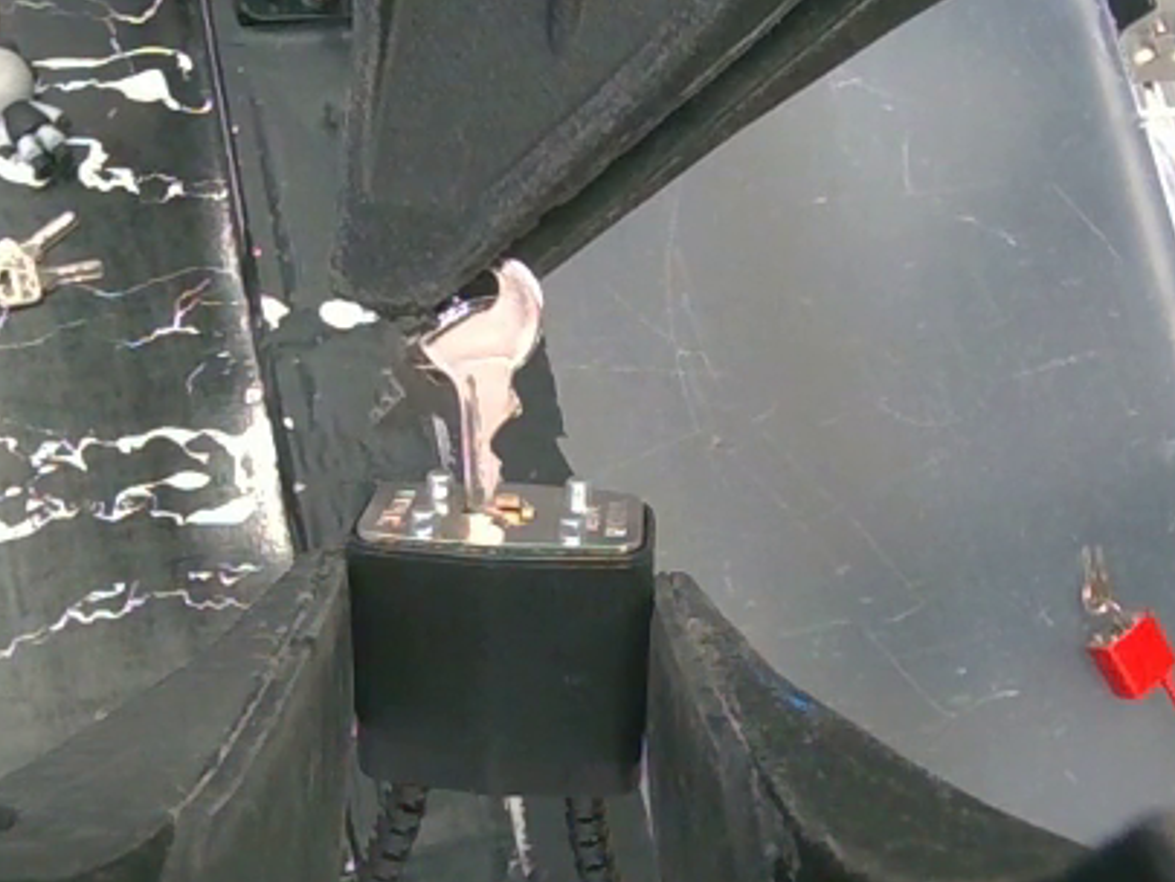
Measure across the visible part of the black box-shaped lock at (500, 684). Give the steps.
True size ≈ 3.4 cm
Edges: (500, 491), (500, 793)
Size in the image = 793 - 491 = 302 px
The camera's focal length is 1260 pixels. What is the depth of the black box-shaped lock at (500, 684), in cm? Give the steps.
Distance from the camera = focal length × true size / size in the image = 1260 × 3.4 / 302 = 14.2 cm
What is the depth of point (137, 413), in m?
0.483
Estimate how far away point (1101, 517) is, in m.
0.630
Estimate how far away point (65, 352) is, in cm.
47.9
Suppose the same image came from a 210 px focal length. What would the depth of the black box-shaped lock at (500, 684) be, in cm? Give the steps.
Distance from the camera = focal length × true size / size in the image = 210 × 3.4 / 302 = 2.4 cm
